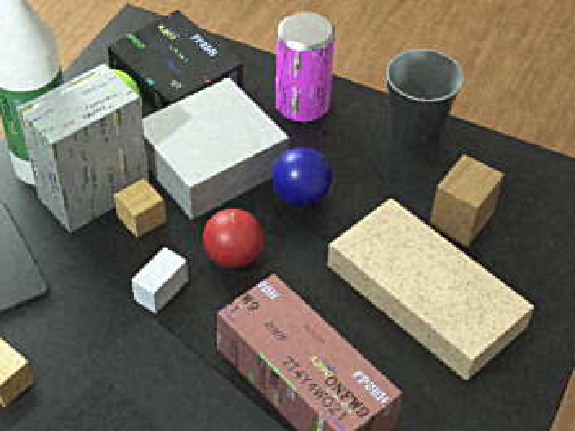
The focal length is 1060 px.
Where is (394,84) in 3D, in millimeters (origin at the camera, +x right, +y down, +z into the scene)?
(126, -156, 1268)

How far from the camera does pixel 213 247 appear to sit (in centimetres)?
111.6

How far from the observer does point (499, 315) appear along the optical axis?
1074 mm

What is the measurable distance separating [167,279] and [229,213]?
99 millimetres

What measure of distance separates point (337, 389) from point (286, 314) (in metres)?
0.096

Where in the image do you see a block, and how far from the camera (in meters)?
(2, 371), 1.014 meters

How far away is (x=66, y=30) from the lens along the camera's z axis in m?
2.473

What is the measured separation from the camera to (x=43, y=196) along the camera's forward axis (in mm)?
1190

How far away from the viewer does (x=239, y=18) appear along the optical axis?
251.4 cm

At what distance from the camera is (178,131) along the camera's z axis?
3.952ft

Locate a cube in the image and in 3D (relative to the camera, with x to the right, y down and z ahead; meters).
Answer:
(139, 208), at (-0.162, -0.008, 1.151)

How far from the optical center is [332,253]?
113.4 centimetres

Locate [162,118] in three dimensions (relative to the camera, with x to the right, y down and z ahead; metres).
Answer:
(-0.145, -0.112, 1.217)

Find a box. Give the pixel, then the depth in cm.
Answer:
(430, 288), 109.3 cm

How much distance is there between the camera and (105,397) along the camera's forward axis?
1028mm

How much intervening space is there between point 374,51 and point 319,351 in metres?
1.541
